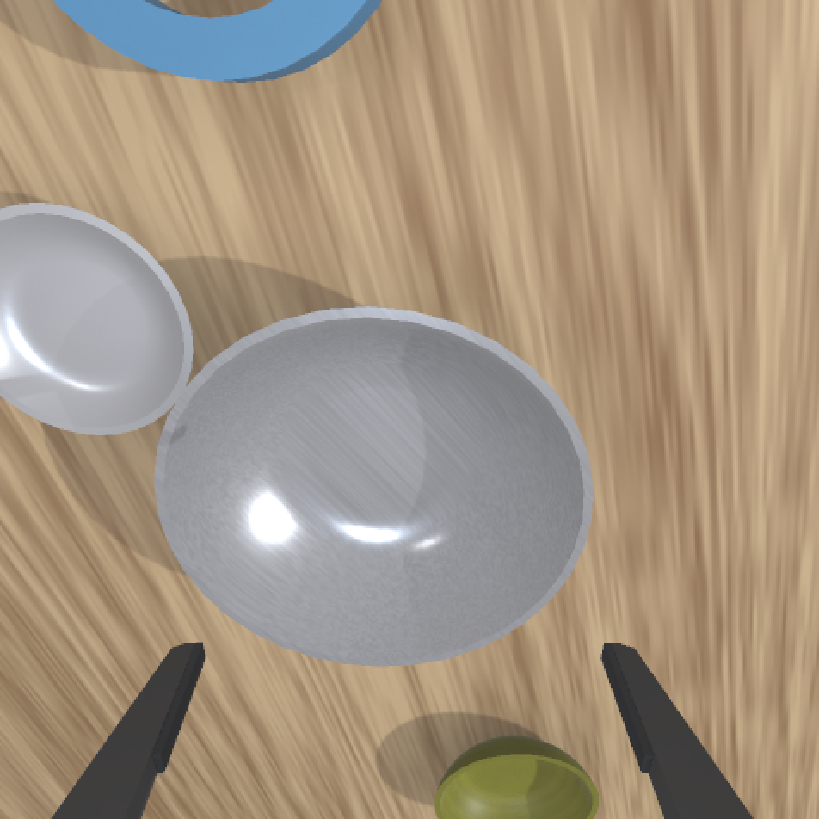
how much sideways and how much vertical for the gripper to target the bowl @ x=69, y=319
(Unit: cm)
left by 11.3 centimetres / up by 2.8 centimetres
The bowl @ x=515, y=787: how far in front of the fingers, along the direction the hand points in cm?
approx. 11.3 centimetres
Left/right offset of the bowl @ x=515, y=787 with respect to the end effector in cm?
right by 5.9 centimetres
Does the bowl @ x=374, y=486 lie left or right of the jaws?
left
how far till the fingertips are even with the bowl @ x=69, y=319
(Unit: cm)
approx. 11.5 centimetres
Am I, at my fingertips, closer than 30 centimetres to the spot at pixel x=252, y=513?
yes
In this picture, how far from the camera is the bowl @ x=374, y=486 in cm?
approx. 23.4 centimetres
